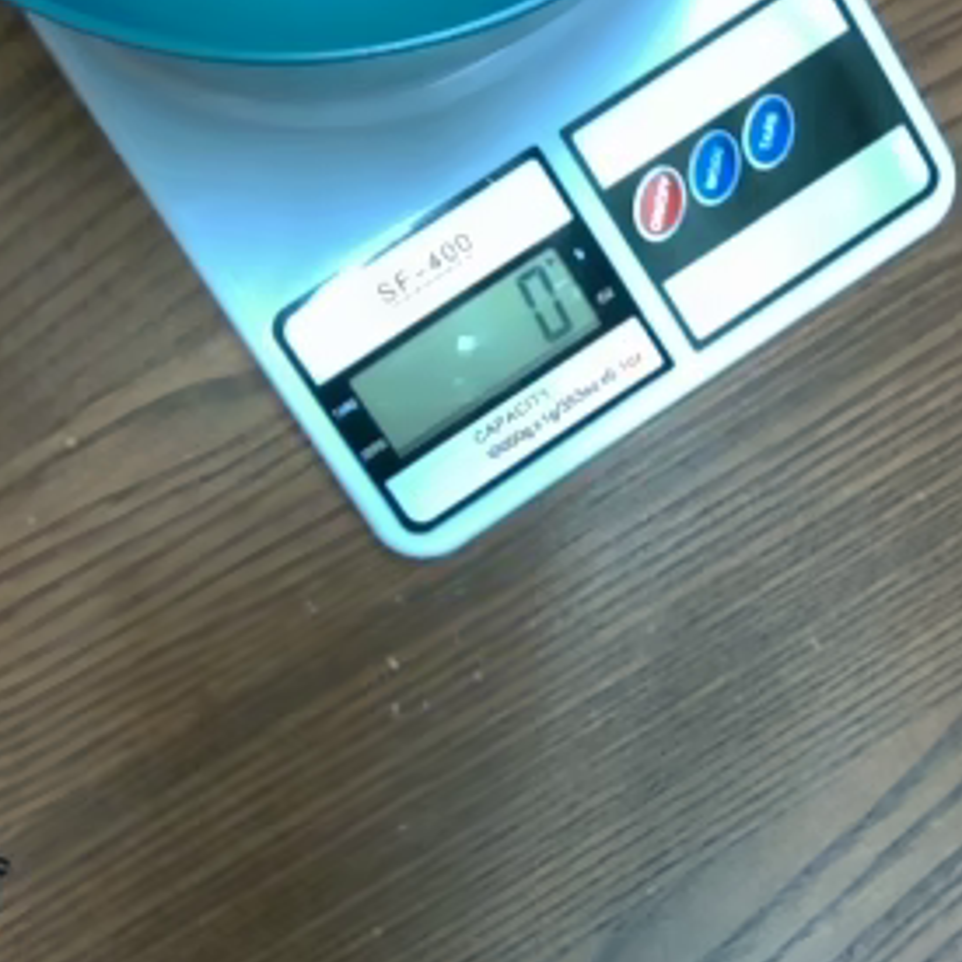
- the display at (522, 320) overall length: 2 in
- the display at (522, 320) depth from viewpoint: 10 in
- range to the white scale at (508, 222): 10 in
